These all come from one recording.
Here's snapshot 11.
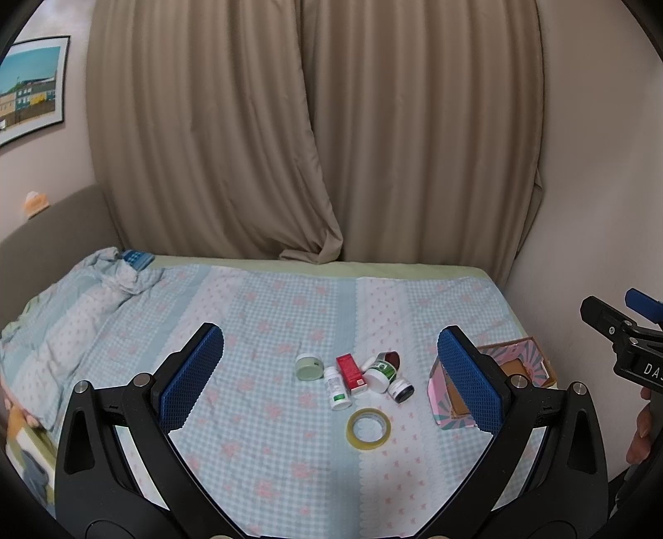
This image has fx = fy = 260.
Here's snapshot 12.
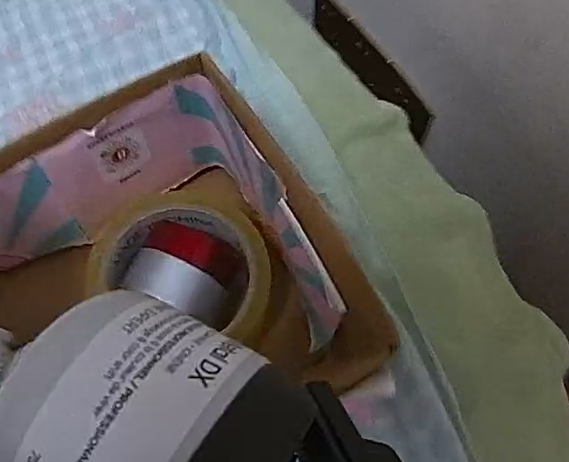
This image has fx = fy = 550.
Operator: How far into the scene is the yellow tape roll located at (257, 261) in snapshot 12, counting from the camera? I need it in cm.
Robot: Roughly 27.6 centimetres.
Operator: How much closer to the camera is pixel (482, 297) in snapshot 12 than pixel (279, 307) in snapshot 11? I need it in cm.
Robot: 58.7 centimetres.
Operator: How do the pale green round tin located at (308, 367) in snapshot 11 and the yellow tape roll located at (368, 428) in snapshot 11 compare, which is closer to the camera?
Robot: The yellow tape roll.
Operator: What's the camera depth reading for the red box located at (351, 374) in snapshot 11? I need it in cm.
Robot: Roughly 61.5 centimetres.
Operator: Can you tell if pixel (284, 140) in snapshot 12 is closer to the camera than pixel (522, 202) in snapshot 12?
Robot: Yep.
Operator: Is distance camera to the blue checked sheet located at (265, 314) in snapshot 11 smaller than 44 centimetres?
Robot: Nope.
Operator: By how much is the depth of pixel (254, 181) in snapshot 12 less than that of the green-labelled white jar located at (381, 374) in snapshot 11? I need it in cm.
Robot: 30.9 centimetres.
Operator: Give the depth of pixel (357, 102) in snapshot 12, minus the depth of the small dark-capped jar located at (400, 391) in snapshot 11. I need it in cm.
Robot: -15.5 centimetres.
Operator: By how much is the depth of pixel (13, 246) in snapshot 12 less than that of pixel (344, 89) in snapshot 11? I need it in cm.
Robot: 45.3 centimetres.
